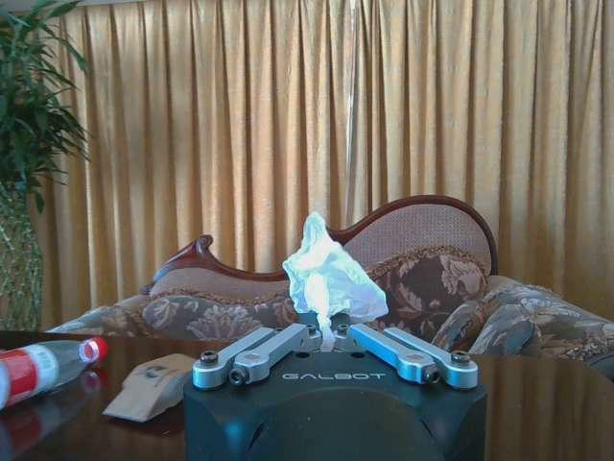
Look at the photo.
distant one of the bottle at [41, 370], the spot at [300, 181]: The spot at [300, 181]
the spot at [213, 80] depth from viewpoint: 7.7 feet
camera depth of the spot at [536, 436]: 1.2 feet
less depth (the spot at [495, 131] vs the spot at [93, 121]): The spot at [495, 131]
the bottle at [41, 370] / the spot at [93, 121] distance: 8.2 feet
